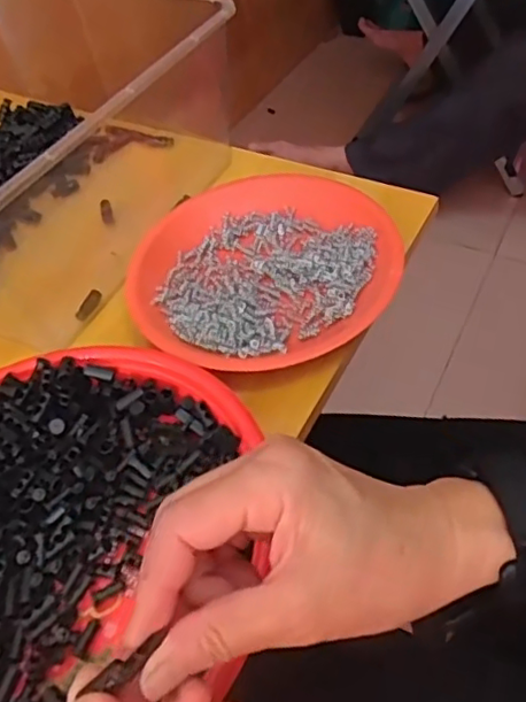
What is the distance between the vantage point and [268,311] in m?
0.473

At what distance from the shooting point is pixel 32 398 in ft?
1.408

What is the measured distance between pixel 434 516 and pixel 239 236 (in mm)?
312

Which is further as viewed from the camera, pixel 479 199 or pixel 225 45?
pixel 225 45

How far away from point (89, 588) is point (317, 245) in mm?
266

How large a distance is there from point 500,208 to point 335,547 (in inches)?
43.87

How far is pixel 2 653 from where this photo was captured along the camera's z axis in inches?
14.13

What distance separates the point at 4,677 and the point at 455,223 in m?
1.053

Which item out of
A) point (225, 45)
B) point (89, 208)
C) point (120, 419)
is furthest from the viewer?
point (225, 45)

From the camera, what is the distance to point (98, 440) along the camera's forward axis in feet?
1.362

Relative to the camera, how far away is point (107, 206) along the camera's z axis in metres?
0.584

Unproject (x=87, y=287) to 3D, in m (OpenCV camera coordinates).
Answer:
(-0.130, -0.050, 0.517)

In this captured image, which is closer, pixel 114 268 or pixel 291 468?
pixel 291 468

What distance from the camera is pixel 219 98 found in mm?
1535

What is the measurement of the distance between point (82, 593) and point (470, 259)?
0.957 metres

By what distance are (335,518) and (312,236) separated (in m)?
0.305

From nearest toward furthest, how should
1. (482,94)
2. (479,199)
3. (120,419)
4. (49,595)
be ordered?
(49,595) → (120,419) → (482,94) → (479,199)

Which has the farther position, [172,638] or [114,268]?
[114,268]

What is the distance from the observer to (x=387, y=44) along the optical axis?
1.532 m

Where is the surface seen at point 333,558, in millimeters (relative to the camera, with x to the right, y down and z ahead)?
(27, 73, 252)

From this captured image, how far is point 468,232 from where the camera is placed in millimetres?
1191

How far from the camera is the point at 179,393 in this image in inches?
16.75

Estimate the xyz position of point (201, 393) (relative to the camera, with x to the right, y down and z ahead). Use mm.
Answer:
(-36, 23, 418)
